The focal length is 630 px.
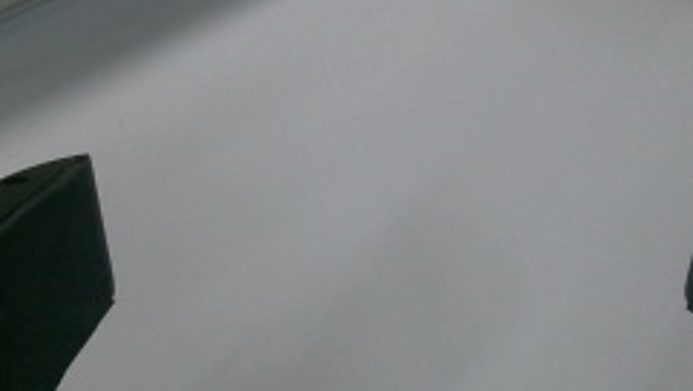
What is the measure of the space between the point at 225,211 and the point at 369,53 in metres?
0.081

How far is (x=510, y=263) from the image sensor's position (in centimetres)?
18.2

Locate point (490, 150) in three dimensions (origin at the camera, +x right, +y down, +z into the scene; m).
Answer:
(0.047, -0.015, 0.204)

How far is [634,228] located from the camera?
193mm

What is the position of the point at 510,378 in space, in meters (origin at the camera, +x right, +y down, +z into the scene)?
(0.043, 0.048, 0.163)

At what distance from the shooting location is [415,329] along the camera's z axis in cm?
16.8

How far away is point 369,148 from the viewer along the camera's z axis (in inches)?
7.86

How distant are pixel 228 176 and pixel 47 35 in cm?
8.4

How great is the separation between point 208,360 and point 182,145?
0.225 ft

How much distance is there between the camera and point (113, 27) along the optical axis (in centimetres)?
21.6

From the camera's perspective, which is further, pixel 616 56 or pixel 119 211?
pixel 616 56

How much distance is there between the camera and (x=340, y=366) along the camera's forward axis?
16.0 cm

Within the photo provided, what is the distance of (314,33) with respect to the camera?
0.225 m

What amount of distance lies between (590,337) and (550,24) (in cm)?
12.7

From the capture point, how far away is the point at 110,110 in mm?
197

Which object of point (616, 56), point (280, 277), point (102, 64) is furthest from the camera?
point (616, 56)

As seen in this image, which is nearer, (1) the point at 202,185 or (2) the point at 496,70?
(1) the point at 202,185

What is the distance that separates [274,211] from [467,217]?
5.8 centimetres

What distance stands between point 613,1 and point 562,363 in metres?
0.160

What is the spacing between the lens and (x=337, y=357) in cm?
16.2

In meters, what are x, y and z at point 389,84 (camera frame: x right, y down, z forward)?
(0.015, -0.038, 0.215)

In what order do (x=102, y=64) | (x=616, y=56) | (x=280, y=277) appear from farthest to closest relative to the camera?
(x=616, y=56), (x=102, y=64), (x=280, y=277)
